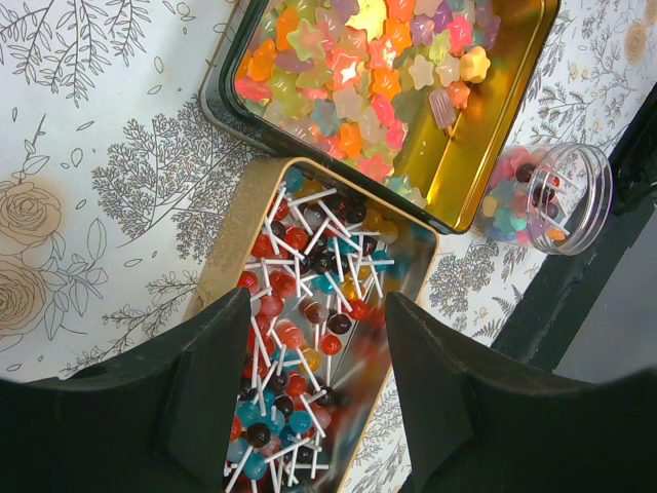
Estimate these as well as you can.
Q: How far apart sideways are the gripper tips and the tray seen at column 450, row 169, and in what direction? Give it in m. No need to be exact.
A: right 0.09 meters
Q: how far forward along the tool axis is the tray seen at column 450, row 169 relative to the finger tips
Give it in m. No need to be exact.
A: ~0.14 meters
